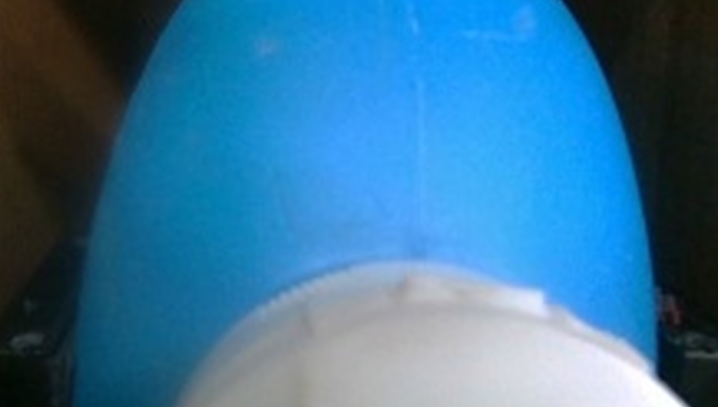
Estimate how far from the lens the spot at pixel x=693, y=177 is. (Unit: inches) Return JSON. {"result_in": 3.3}
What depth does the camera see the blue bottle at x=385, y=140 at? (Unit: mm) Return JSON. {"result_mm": 66}
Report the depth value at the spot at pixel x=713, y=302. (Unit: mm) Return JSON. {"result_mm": 82}
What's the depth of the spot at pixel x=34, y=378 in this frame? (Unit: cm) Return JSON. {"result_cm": 7.0}
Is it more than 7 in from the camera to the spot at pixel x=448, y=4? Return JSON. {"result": false}
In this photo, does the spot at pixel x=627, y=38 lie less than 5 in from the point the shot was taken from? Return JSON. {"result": true}
